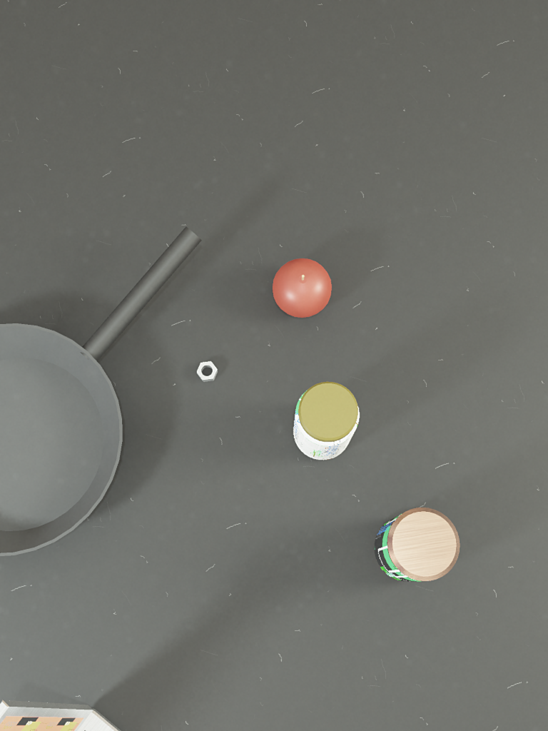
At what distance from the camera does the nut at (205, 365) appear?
Roughly 982 mm.

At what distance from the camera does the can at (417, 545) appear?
Roughly 823 mm.

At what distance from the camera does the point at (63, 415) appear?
Roughly 972 mm.

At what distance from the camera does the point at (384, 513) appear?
Roughly 951 mm.

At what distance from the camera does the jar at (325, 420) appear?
Roughly 848 mm.

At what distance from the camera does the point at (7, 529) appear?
Roughly 944 mm.

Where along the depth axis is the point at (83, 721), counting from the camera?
That's 891 mm.

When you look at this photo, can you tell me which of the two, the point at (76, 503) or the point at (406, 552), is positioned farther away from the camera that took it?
The point at (76, 503) is farther.

